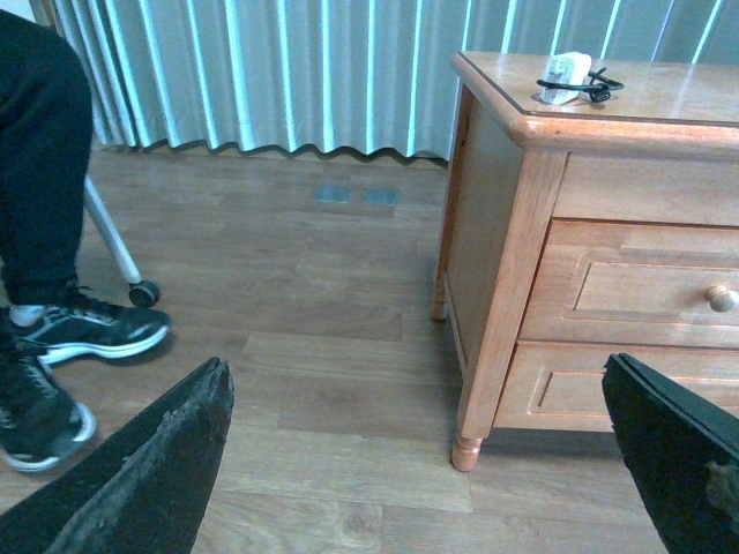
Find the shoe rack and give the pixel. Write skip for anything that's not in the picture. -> skip
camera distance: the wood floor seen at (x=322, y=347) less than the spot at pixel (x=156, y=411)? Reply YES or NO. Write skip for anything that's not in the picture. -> NO
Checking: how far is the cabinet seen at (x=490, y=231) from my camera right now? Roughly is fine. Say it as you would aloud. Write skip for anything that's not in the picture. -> twenty-one inches
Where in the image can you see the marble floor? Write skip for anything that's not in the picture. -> skip
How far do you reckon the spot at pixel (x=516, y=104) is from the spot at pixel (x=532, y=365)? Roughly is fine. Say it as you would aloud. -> twelve inches
